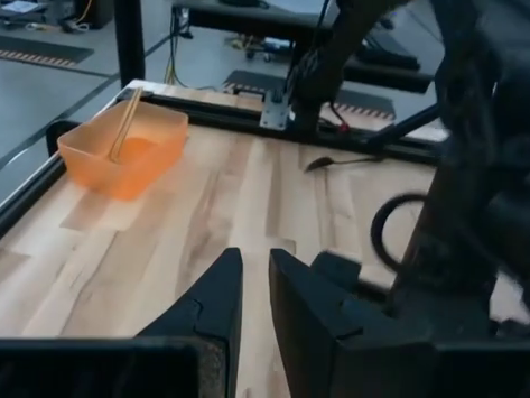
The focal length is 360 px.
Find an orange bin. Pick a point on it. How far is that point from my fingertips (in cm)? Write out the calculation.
Where the fingertips would meet: at (256, 263), depth ≈ 11.0 cm
Orange bin: at (119, 178), depth ≈ 49.5 cm
Forward = object depth − fingertip depth = 49.5 − 11.0 = 38.5 cm
Right of the fingertips ≈ -15.1 cm
Down from the fingertips ≈ -4.7 cm
Distance = √(forward² + right² + down²) = √(38.5² + (-15.1)² + (-4.7)²) = 41.6 cm
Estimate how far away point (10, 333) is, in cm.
34.6
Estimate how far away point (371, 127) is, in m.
0.753
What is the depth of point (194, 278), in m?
0.422
